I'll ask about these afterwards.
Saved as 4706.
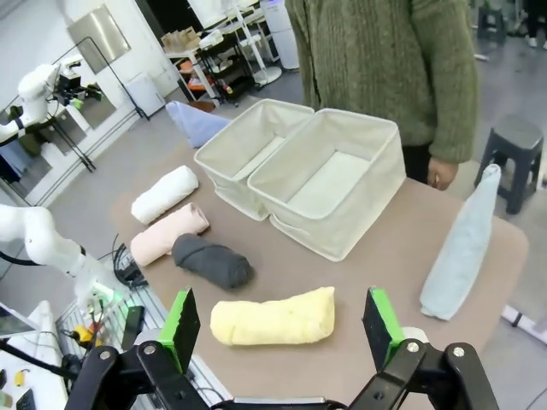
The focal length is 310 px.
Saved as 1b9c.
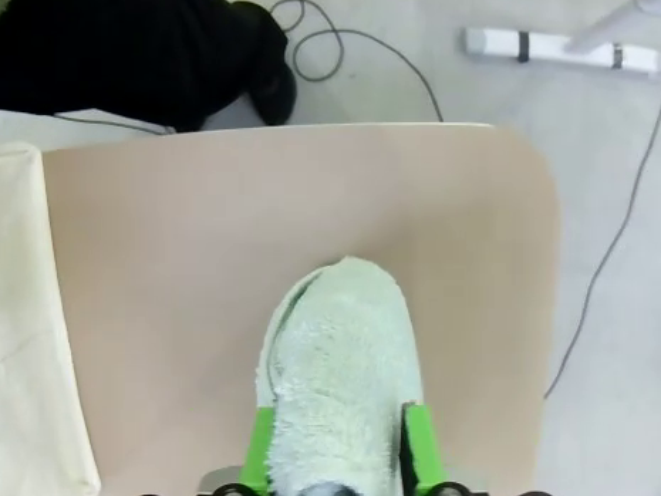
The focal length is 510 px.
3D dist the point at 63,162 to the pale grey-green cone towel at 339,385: 270 mm
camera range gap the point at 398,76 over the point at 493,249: 862 mm
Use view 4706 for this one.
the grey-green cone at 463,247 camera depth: 415 mm
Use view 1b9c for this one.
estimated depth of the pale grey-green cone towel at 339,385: 129 mm
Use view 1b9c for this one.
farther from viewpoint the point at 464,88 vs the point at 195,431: the point at 464,88
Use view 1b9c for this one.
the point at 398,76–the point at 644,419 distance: 1090 mm
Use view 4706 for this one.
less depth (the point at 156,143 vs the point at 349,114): the point at 349,114
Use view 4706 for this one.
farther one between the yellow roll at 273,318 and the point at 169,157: the point at 169,157
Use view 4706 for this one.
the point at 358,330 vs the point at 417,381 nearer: the point at 417,381
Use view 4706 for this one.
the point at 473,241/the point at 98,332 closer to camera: the point at 473,241
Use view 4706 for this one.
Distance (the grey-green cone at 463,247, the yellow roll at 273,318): 327 mm
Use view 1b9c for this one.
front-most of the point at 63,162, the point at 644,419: the point at 63,162
